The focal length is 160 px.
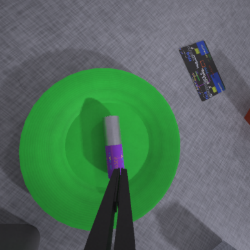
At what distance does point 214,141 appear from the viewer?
23.2 cm

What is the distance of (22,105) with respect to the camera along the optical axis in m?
0.173

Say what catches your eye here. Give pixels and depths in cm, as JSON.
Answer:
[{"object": "plate", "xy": [78, 144], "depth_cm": 18.0}, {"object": "card", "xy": [202, 70], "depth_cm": 23.5}, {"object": "battery", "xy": [113, 143], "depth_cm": 17.1}]

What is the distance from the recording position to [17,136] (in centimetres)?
17.0

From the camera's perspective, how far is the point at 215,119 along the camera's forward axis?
0.774 ft

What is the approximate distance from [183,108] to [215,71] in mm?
88

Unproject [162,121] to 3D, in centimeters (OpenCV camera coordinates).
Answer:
(4.8, -0.5, 19.9)

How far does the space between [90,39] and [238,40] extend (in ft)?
0.833

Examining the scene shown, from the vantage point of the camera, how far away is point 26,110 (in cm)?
17.3

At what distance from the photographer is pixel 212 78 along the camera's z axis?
0.239 meters

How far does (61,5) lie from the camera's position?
0.189 metres

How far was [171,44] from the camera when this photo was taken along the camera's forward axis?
225mm

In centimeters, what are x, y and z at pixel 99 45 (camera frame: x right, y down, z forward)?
(-3.0, -9.9, 19.7)
